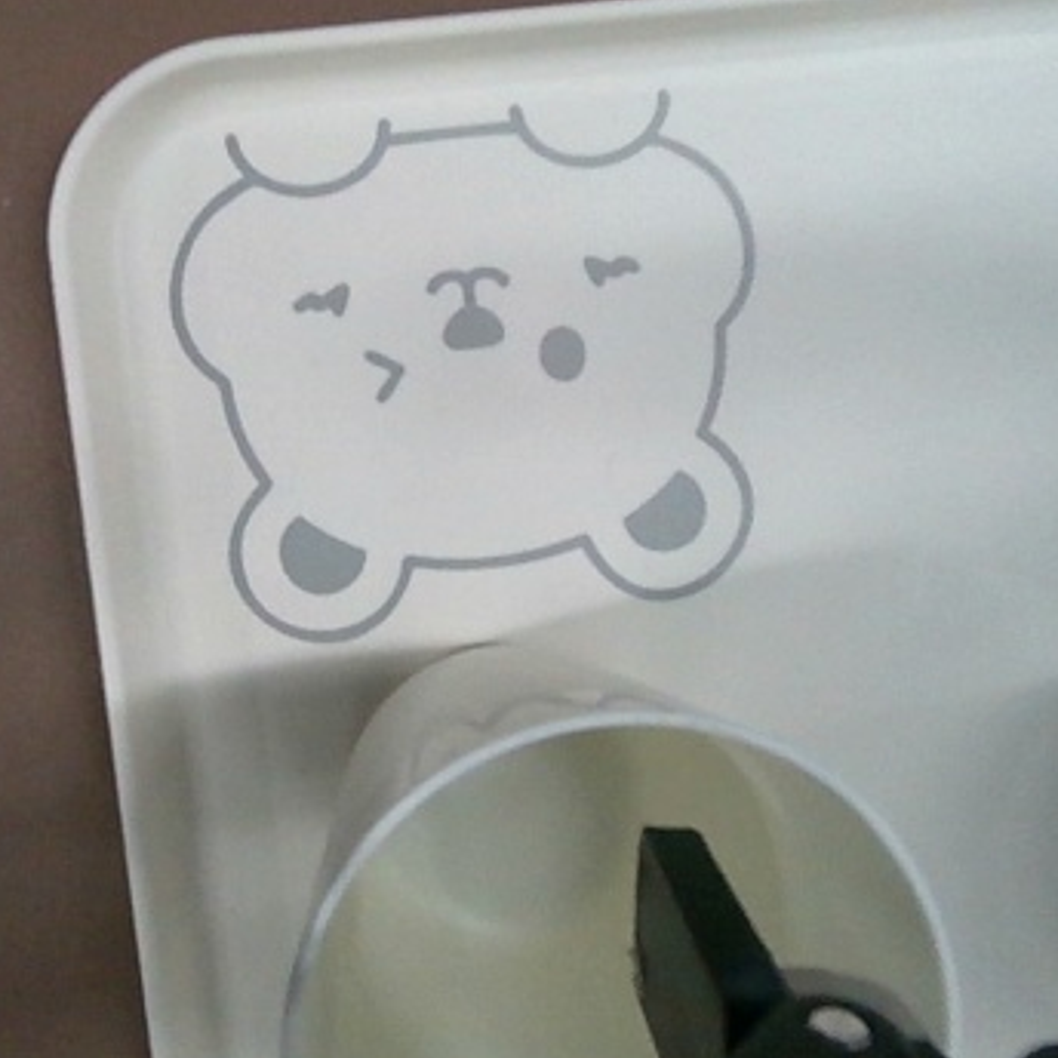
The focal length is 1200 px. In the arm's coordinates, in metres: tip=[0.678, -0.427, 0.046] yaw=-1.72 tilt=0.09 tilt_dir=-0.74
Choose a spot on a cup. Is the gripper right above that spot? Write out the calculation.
Cup: pixel (450, 1010)
Spot straight below the gripper: (285, 891)
Gap right in the picture ≈ 0.028 m
Gap up in the picture ≈ -0.039 m
Picture right, in the arm's axes = (cos(yaw), sin(yaw)) = (cos(-1.72), sin(-1.72)) = (-0.149, -0.989)
Picture up, in the arm's axes = (-sin(yaw), cos(yaw)) = (0.989, -0.149)
Move = gap right · picture right + gap up · picture up = 0.028 · (-0.149, -0.989) + (-0.039) · (0.989, -0.149) = (-0.043, -0.022) m
Target = tip + move = (0.678, -0.427) + (-0.043, -0.022) = (0.635, -0.449) m
Length of the move = √((-0.043)² + (-0.022)²) = 0.048 m
Lined up (within 0.02 m)? 0.048 ≥ 0.02, so no
